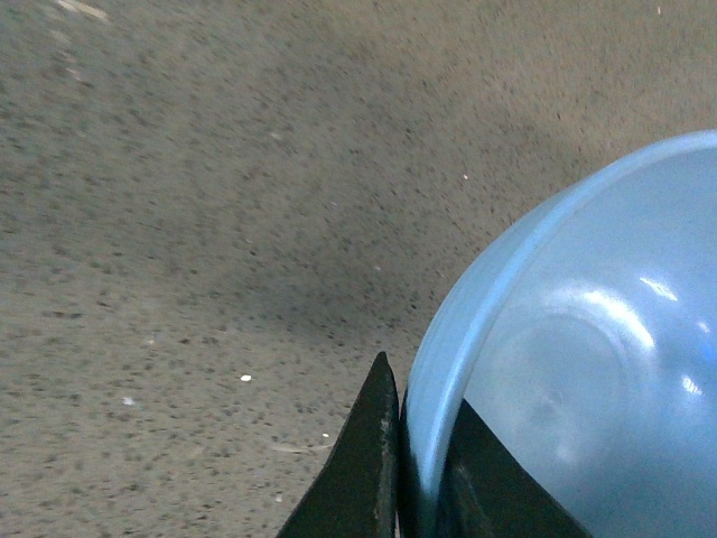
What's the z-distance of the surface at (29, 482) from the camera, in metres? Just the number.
0.156

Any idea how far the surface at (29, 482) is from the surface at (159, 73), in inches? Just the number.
6.8

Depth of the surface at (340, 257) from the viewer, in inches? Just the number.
8.7

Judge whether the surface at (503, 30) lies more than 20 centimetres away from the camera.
Yes.

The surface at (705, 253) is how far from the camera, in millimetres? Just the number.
126

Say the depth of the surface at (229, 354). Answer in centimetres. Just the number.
19.1

